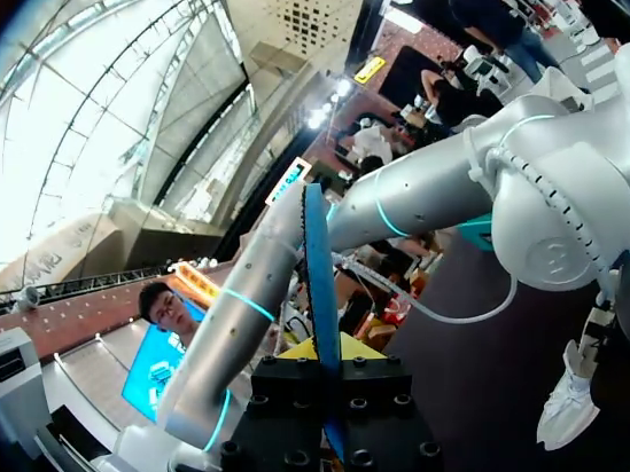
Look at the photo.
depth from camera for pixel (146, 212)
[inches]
Roughly 182.7 inches.
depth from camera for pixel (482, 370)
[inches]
Roughly 15.2 inches.
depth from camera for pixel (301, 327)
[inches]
Roughly 125.5 inches.
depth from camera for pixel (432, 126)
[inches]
Roughly 167.4 inches.
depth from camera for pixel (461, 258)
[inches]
Roughly 29.1 inches.
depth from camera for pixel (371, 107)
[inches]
Roughly 232.8 inches.
